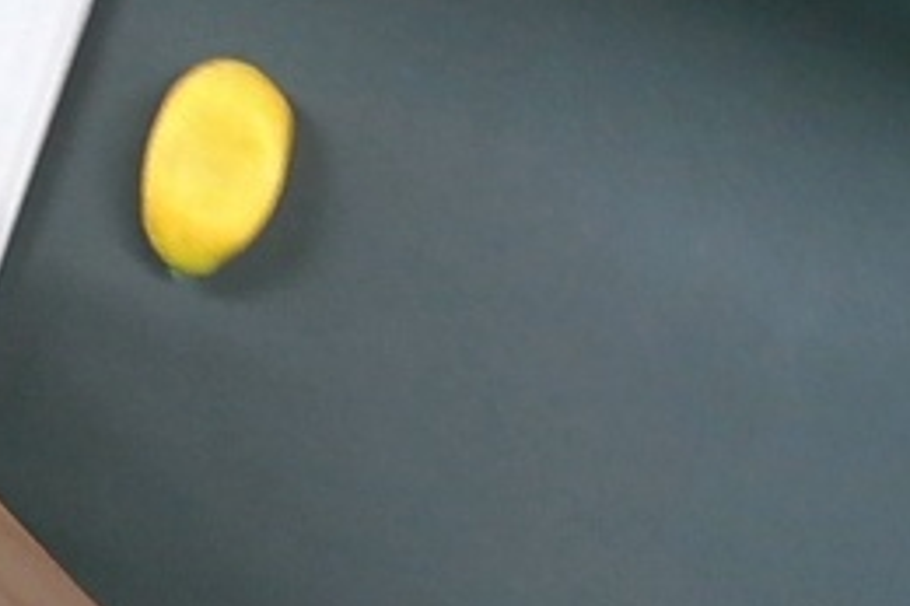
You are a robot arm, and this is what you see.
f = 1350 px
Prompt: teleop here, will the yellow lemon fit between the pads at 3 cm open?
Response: no

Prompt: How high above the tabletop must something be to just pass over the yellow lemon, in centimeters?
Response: 4.1

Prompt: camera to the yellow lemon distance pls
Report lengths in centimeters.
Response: 52.6

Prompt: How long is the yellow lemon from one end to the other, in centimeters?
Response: 8.5

